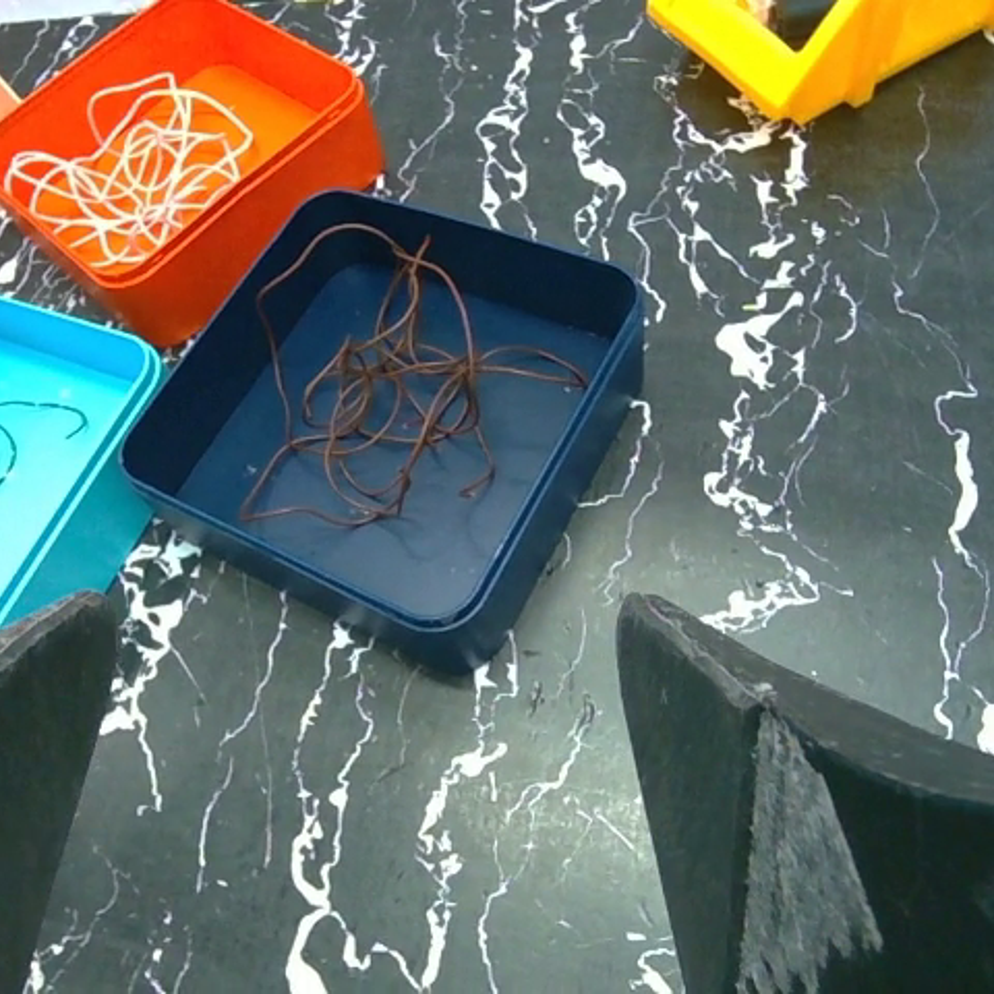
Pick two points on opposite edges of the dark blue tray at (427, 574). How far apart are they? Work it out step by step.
Physical size: about 19.3 cm
Edges: (222, 308), (579, 497)
Size in the image = sqrt((579 - 222)^2 + (497 - 308)^2) = 404 px
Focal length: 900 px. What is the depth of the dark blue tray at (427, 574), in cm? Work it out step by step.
Distance = focal length * physical size / size in the image = 900 * 19.3 / 404 = 43.0 cm
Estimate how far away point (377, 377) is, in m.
0.460
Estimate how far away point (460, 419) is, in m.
0.436
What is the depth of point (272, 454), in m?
0.452
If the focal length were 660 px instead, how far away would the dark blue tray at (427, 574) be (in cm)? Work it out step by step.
Distance = focal length * physical size / size in the image = 660 * 19.3 / 404 = 31.5 cm
